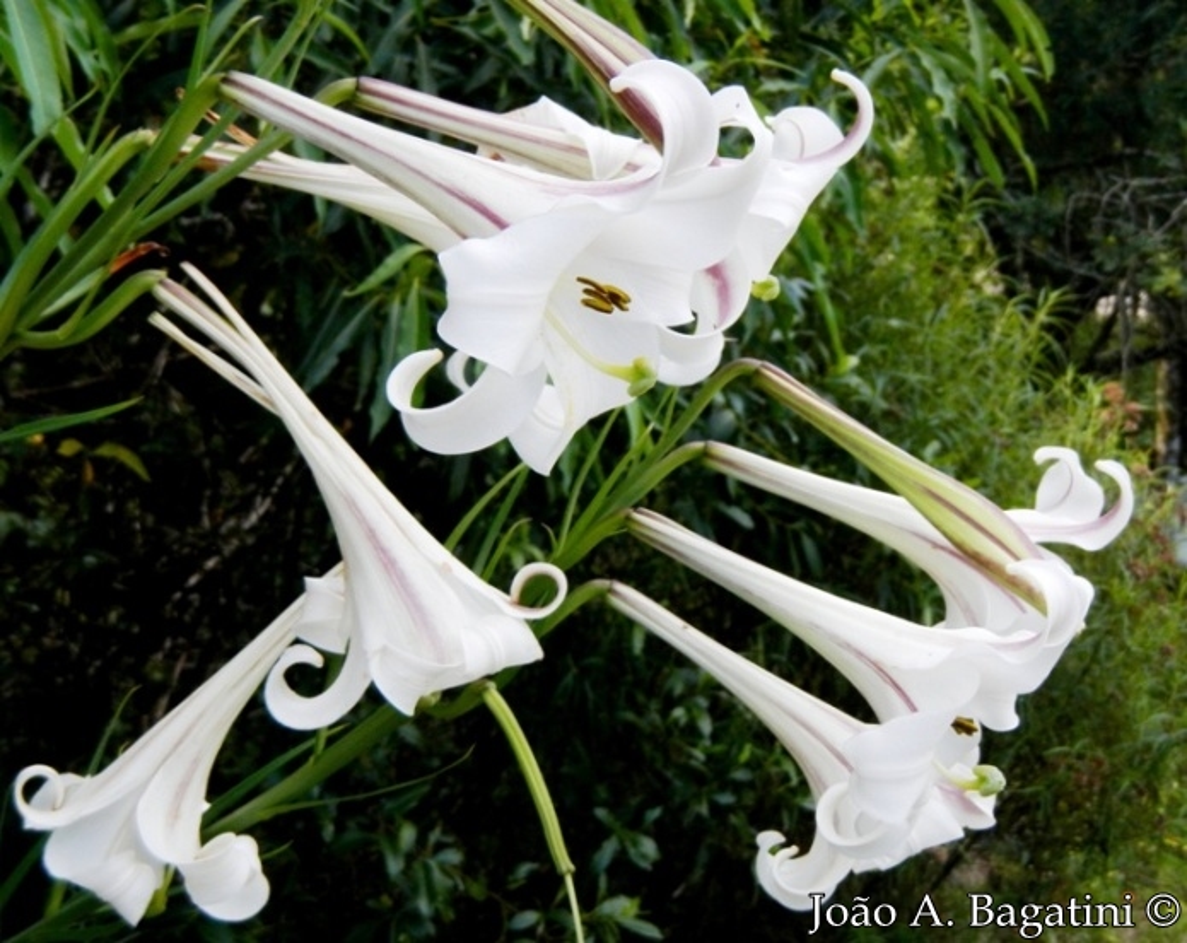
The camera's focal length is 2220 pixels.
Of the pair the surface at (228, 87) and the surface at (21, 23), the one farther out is the surface at (21, 23).
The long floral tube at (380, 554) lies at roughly 631 mm from the camera.
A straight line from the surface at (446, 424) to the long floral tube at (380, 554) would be 62 mm long.
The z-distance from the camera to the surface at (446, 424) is 586 mm.
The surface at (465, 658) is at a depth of 613 mm.
